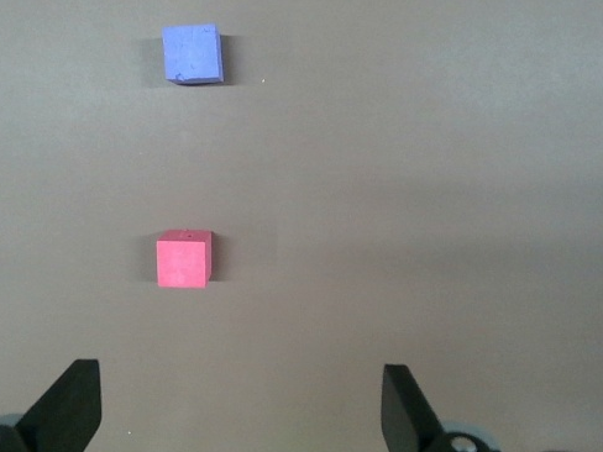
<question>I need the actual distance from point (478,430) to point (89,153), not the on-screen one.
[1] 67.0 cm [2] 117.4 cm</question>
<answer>[1]</answer>
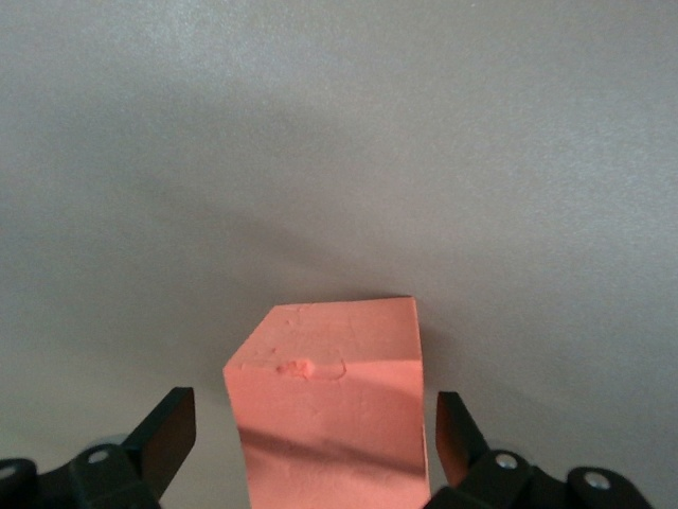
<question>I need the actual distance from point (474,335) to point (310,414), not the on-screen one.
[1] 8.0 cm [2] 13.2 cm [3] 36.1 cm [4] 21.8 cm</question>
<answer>[1]</answer>
